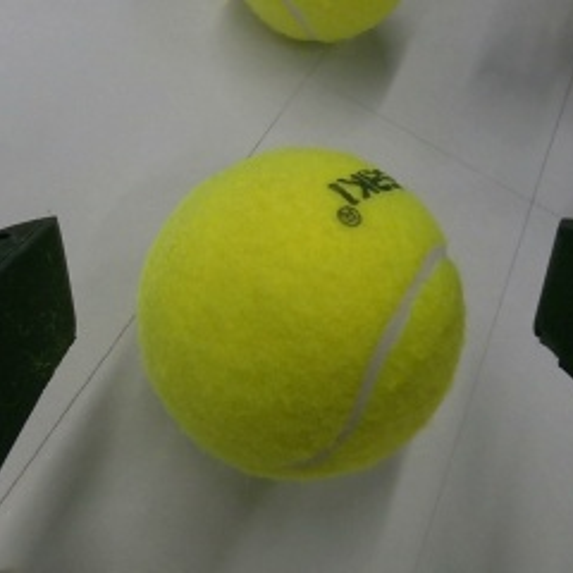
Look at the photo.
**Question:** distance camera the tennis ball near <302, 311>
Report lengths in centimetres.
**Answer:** 7.7 centimetres

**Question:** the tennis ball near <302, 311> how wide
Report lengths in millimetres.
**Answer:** 58 millimetres

